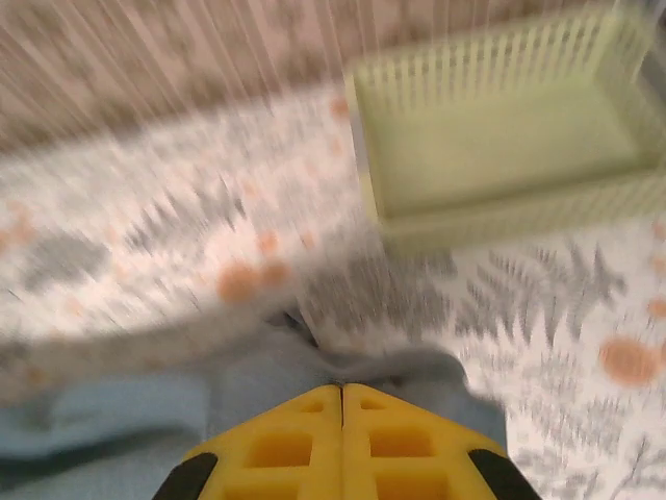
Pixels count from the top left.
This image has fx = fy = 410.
Query: Does point x=113, y=82 lie beyond 100 cm of the camera? Return a boolean.
Result: False
Query: Given point x=398, y=310 and point x=408, y=102, return the one farther from the camera.
Result: Point x=408, y=102.
Query: Point x=482, y=76 is how far from point x=477, y=452?
Result: 47 cm.
